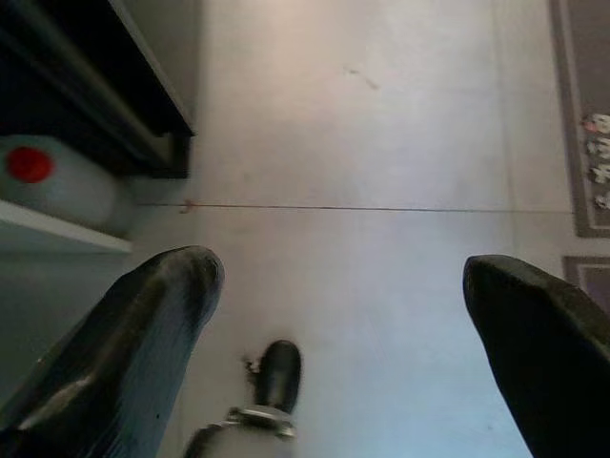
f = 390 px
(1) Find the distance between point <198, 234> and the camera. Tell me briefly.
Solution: Point <198, 234> lies at roughly 0.657 m from the camera.
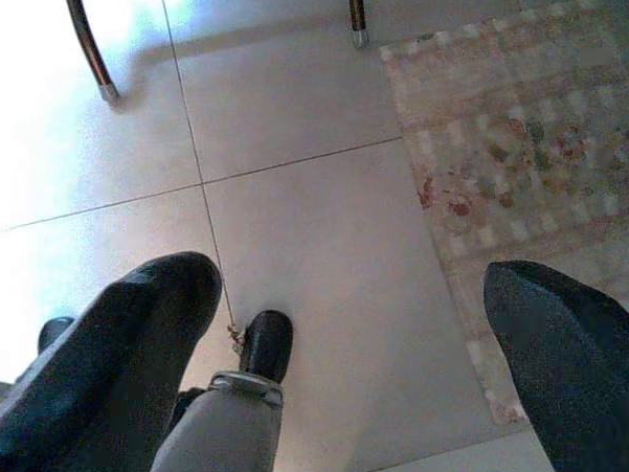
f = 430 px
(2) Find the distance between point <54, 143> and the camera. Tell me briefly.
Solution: Point <54, 143> lies at roughly 0.652 m from the camera.
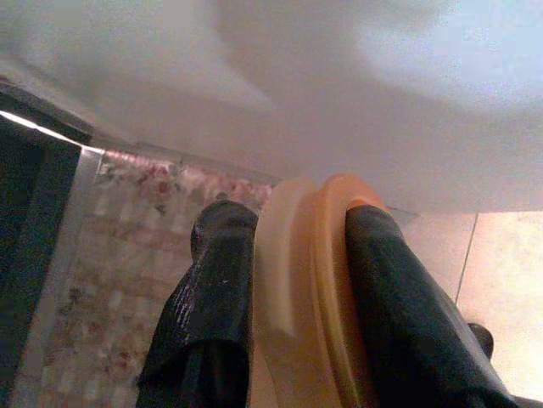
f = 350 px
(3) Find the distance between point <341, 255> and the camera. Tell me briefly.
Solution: Point <341, 255> lies at roughly 0.072 m from the camera.
